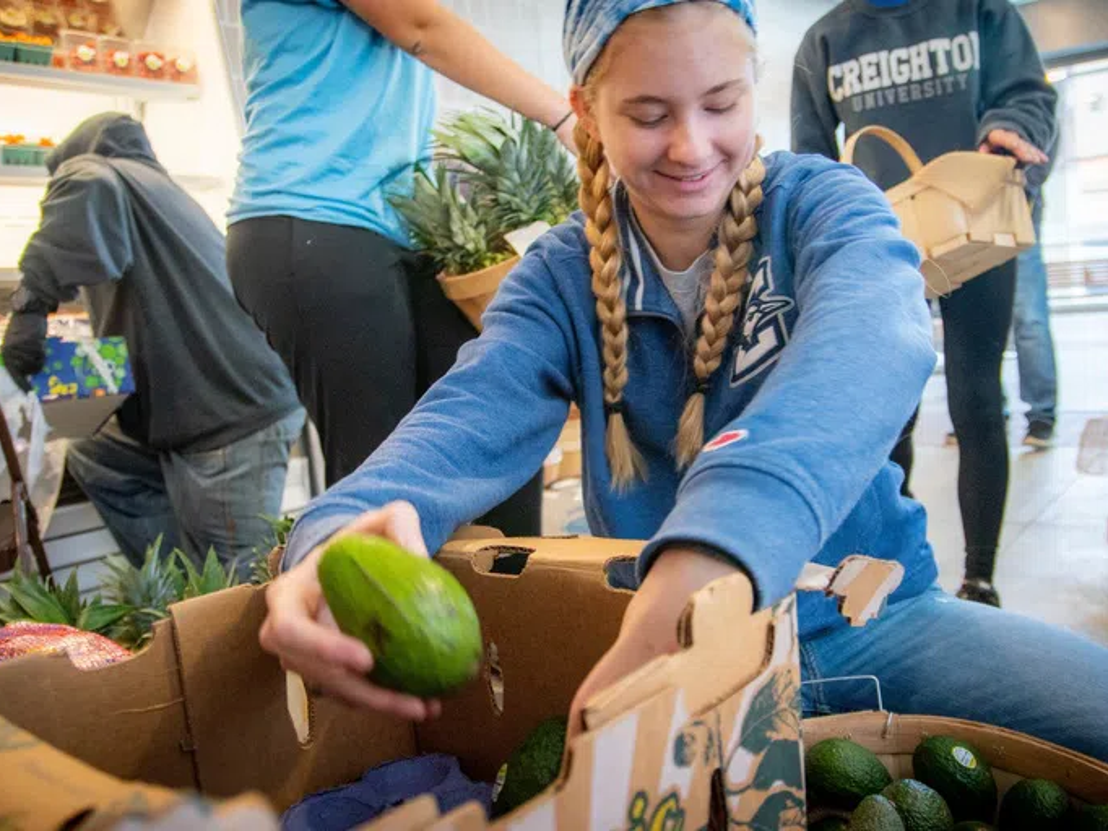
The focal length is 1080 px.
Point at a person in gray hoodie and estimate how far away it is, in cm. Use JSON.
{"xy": [174, 349], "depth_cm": 192.5}
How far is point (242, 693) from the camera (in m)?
0.88
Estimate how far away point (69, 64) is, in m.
2.36
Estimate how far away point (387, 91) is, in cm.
138.6
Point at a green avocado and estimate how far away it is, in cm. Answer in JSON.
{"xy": [402, 614], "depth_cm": 70.0}
